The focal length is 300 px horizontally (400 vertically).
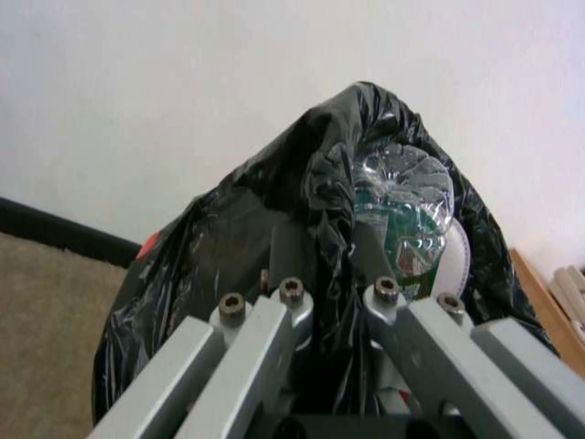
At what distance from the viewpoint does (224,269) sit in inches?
5.10

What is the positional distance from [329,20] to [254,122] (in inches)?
5.58

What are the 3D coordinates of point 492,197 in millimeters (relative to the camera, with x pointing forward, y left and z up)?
(624, -427, 34)

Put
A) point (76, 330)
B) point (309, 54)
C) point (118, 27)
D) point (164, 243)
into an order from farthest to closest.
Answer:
point (76, 330)
point (309, 54)
point (118, 27)
point (164, 243)

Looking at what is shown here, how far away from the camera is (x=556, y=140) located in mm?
554

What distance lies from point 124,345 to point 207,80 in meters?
0.313

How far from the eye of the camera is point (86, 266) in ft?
1.665

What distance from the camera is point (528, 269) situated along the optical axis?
779 millimetres

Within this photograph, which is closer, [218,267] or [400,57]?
[218,267]

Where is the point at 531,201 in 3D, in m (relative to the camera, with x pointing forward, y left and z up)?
(0.655, -0.535, 0.029)

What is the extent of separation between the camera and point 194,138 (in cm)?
42.4

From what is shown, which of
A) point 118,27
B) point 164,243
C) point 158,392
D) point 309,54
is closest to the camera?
point 158,392

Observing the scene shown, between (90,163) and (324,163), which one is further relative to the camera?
(90,163)

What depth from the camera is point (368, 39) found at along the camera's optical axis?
15.14 inches

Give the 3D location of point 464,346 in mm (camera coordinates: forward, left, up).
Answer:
(68, -40, -22)

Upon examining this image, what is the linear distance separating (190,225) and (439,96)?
440 mm

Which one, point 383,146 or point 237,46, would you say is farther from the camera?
point 237,46

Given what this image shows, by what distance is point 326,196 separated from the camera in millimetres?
113

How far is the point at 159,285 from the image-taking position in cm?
13.3

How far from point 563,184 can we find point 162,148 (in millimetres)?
802

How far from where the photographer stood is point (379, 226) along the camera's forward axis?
0.137 meters

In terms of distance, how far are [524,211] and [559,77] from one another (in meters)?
0.274

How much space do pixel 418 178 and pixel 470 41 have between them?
37.1cm
